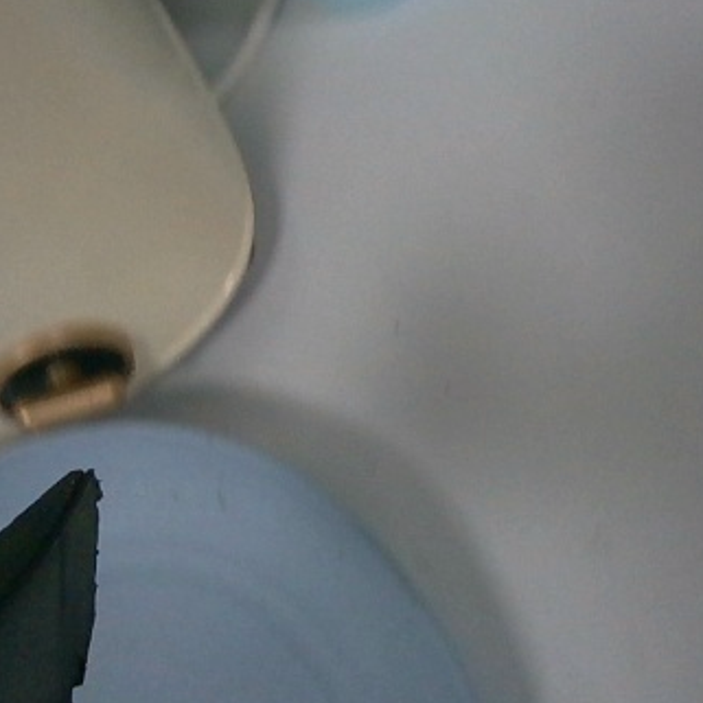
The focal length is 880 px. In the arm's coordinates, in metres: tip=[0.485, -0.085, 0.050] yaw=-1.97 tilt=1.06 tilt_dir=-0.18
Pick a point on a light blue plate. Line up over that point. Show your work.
Light blue plate: at (266, 658)
Going straight down, the gripper lands at: (570, 616)
Error right in the picture ≈ -0.078 m
Error up in the picture ≈ -0.009 m
Picture right, in the arm's axes = (cos(yaw), sin(yaw)) = (cos(-1.97), sin(-1.97)) = (-0.389, -0.921)
Picture up, in the arm's axes = (-sin(yaw), cos(yaw)) = (0.921, -0.389)
Move = error right × picture right + error up × picture up = -0.078 × (-0.389, -0.921) + (-0.009) × (0.921, -0.389) = (0.022, 0.075) m
Target = tip + move = (0.485, -0.085) + (0.022, 0.075) = (0.507, -0.010) m
Length of the move = √(0.022² + 0.075²) = 0.078 m
Lined up to begin with (within 0.02 m)? 0.078 ≥ 0.02, so no
